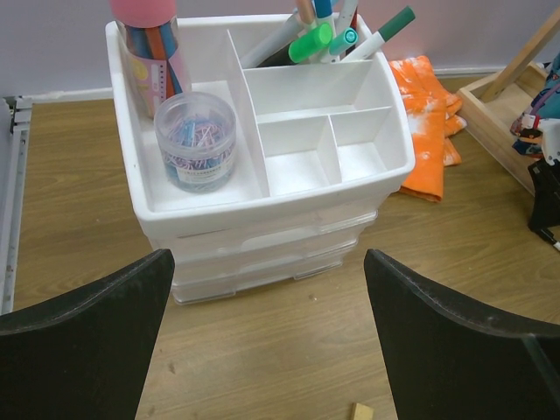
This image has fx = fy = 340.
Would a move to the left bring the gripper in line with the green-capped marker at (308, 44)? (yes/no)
no
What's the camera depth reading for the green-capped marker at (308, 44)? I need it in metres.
0.277 metres
